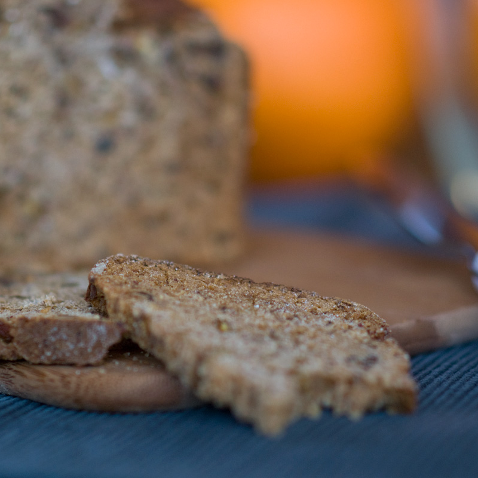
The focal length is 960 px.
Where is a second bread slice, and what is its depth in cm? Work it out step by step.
Location: (255, 341)
Edges: (88, 287), (415, 392)
Size in pixels = sqrt((415 - 88)**2 + (392 - 287)**2) = 343 px
True size ~ 9.0 cm
Depth = focal length * true size / size in pixels = 960 * 9.0 / 343 = 25.2 cm
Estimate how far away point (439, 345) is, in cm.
30.8
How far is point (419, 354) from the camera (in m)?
0.303
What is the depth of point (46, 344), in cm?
26.7
